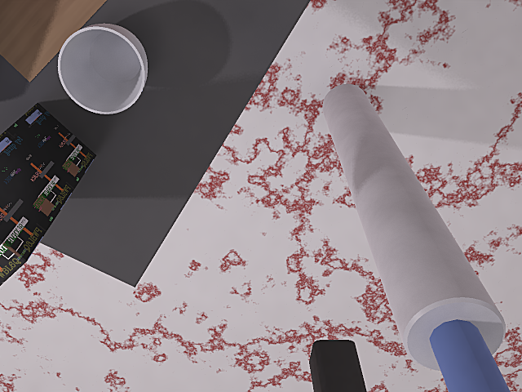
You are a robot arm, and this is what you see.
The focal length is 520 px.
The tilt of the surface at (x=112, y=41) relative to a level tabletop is 0°.
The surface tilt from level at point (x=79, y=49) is 74°.
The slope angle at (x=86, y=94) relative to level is 83°.
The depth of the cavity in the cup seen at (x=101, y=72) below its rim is 4.2 cm.
